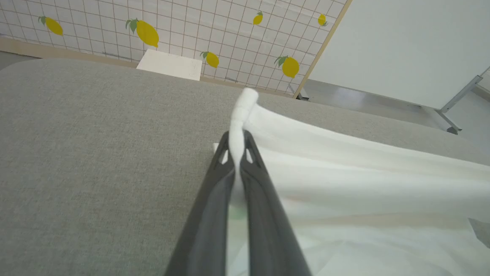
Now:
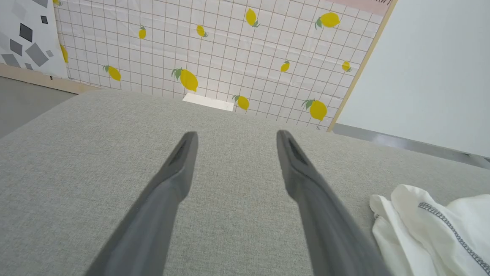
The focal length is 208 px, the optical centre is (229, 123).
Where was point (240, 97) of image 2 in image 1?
[209, 54]
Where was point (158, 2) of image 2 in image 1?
out of view
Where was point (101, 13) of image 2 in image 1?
out of view
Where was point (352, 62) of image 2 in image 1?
[328, 15]
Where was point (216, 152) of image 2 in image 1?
[183, 143]
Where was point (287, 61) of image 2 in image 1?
[260, 12]
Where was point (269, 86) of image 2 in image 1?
[240, 41]
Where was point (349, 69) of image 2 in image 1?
[324, 23]
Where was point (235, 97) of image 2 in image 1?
[203, 54]
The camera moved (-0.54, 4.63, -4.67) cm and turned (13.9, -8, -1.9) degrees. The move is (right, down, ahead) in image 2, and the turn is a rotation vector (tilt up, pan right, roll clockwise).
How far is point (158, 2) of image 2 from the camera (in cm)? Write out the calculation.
Same point in image 1: out of view, so can't triangulate
Estimated depth: about 77.8 cm
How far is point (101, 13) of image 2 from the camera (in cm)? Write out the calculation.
Same point in image 1: out of view, so can't triangulate
Estimated depth: about 81.6 cm
